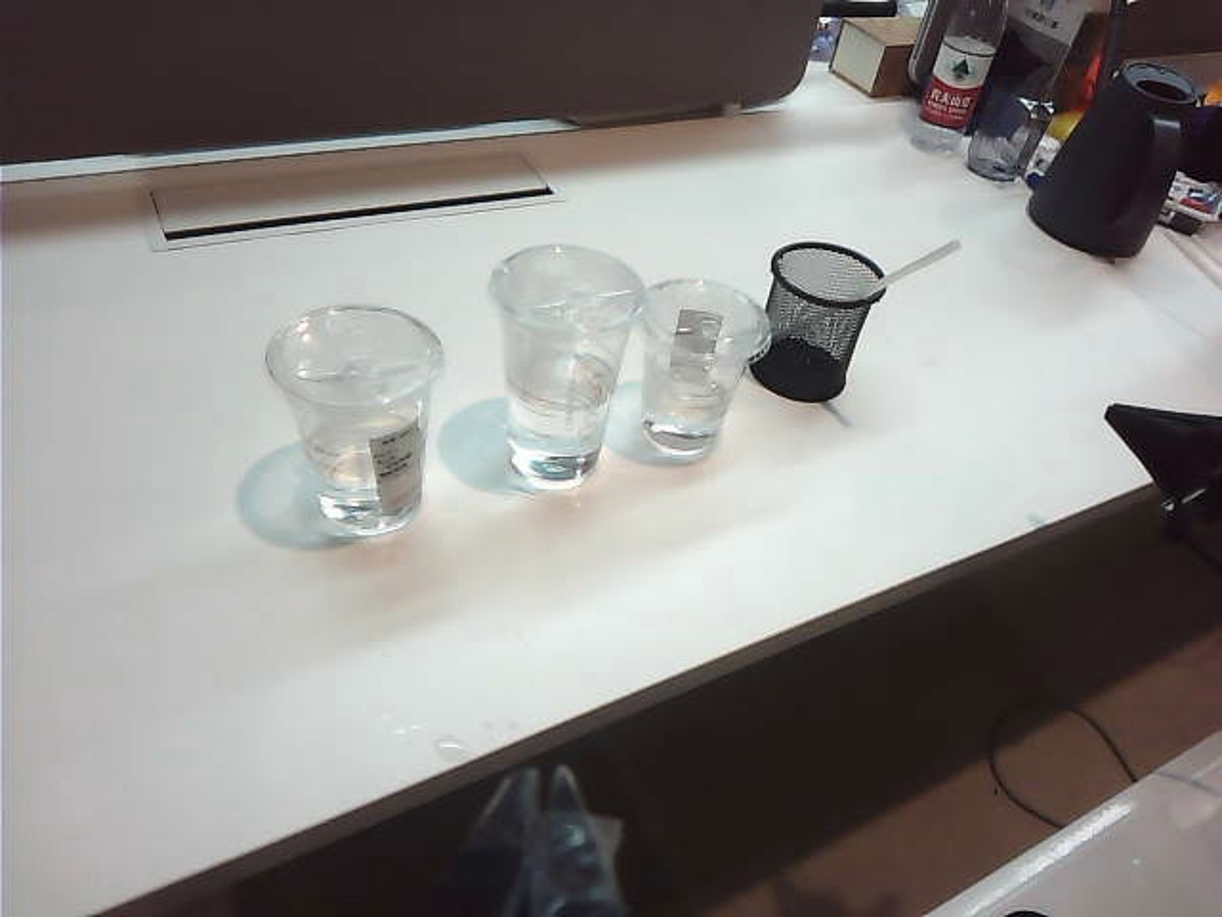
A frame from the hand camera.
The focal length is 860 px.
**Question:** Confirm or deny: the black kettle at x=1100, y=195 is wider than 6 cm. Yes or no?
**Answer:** yes

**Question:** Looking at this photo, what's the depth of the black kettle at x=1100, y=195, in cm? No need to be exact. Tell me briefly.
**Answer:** From the lens, the black kettle at x=1100, y=195 is about 96 cm away.

